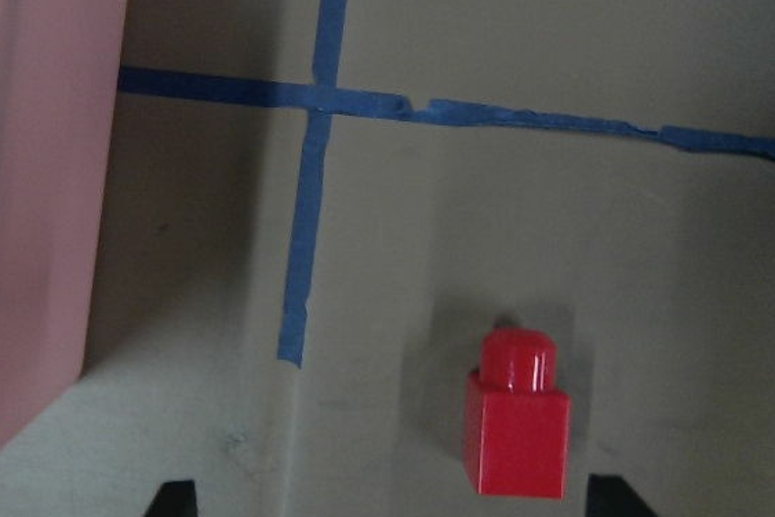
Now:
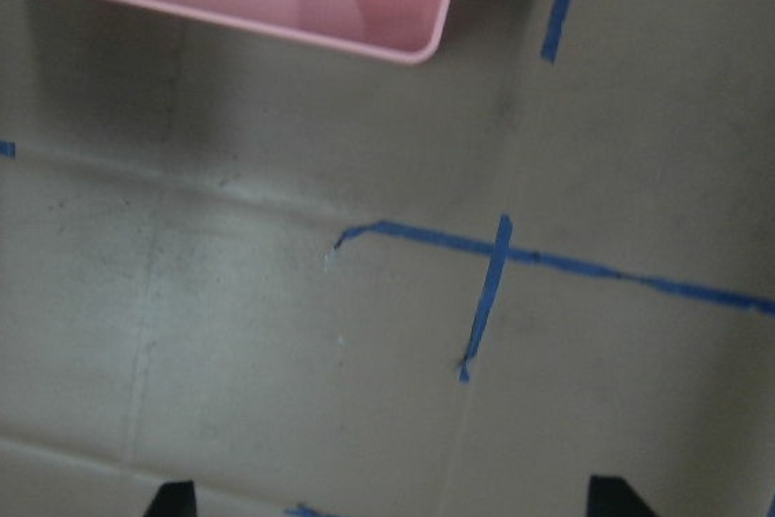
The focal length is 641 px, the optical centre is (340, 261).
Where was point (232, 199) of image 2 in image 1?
out of view
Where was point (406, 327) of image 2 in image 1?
out of view
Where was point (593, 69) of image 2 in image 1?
[366, 376]
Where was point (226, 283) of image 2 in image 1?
out of view
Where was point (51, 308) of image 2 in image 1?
out of view
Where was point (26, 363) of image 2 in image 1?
out of view
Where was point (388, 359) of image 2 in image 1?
out of view
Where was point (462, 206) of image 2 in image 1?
out of view
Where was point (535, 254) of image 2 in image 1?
out of view
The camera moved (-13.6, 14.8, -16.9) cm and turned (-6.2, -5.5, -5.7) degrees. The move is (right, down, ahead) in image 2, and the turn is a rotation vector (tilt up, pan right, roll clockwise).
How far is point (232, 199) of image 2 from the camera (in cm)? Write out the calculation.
In image 1: out of view, so can't triangulate
Depth by eye ≈ 47.4 cm
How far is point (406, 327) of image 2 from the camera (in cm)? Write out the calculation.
In image 1: out of view, so can't triangulate
Depth by eye ≈ 47.3 cm
